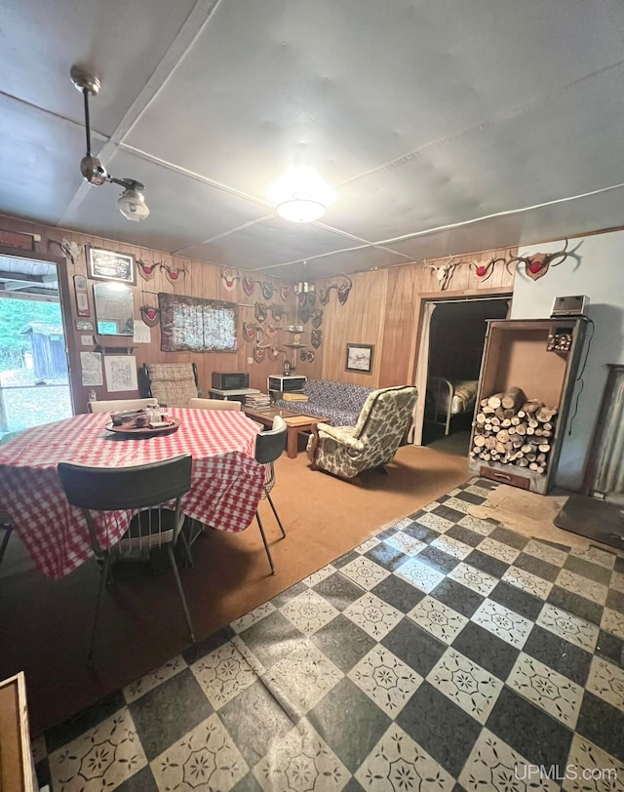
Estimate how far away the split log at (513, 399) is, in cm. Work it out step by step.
Edges: (513, 387), (513, 413)
Actual span ≈ 26.9 cm
Span in pixels = 413 − 387 = 26 px
Focal length ≈ 310 px
Distance from the camera = focal length × actual span / span in pixels = 310 × 26.9 / 26 = 320.7 cm
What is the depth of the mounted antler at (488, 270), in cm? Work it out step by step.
Edges: (472, 270), (506, 261)
Actual span ≈ 40.1 cm
Span in pixels = √((506 − 472)² + (270 − 261)²) = 35 px
Distance from the camera = focal length × actual span / span in pixels = 310 × 40.1 / 35 = 355.2 cm
